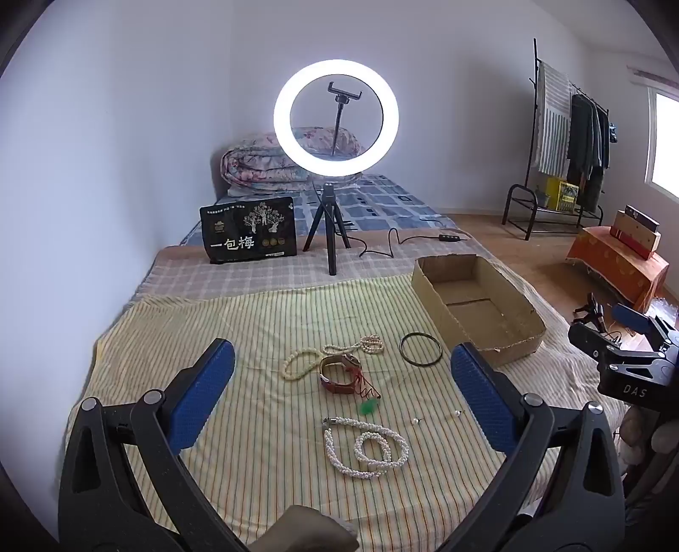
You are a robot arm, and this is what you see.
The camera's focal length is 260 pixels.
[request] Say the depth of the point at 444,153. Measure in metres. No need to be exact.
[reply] Roughly 1.75 metres from the viewpoint.
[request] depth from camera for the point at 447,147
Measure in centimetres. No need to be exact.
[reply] I'd estimate 173 centimetres.
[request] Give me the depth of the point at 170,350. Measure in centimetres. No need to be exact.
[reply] Close to 35 centimetres.
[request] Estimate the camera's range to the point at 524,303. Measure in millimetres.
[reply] Its depth is about 394 millimetres.
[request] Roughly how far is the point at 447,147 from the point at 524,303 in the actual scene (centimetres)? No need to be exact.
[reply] About 173 centimetres.
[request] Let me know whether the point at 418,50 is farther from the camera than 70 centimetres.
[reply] Yes.
